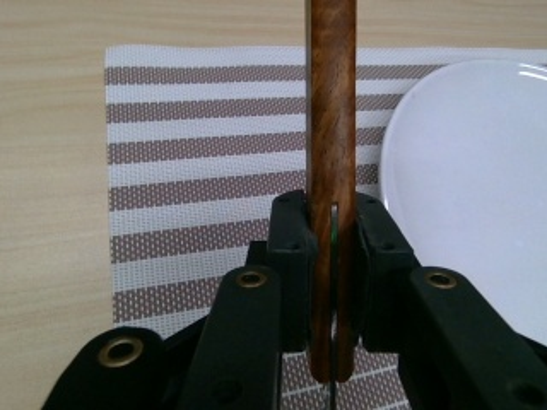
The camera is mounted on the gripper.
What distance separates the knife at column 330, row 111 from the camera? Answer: 8.5 cm
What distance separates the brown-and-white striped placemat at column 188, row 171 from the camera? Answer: 16.9 cm
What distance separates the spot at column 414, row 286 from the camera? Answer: 7.0 cm
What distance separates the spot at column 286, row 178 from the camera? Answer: 17.5 cm
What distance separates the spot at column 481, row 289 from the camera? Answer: 15.8 cm
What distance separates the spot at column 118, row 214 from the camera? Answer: 15.6 cm
